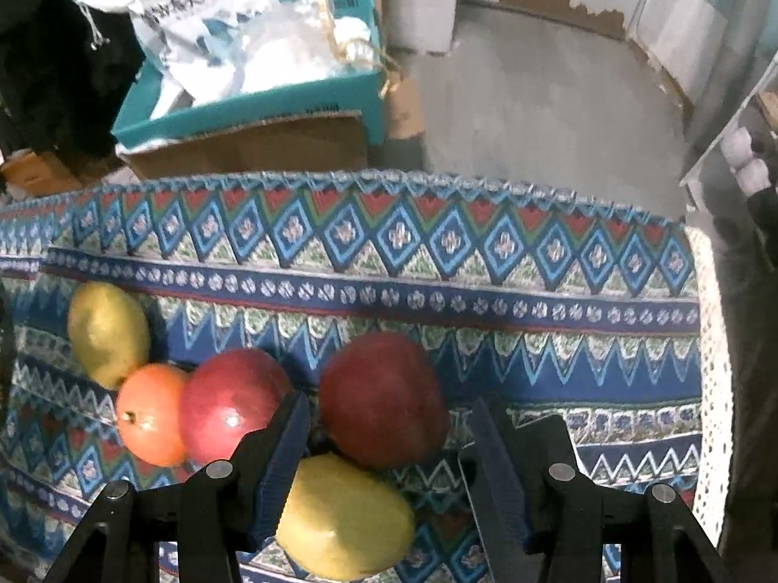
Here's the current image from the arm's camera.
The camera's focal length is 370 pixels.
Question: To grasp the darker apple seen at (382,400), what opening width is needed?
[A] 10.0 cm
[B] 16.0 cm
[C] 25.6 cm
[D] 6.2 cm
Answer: [D]

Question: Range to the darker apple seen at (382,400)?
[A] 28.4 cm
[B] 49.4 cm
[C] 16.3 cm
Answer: [C]

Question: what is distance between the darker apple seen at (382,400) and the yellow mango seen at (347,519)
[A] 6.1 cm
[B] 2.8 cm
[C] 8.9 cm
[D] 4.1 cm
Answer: [A]

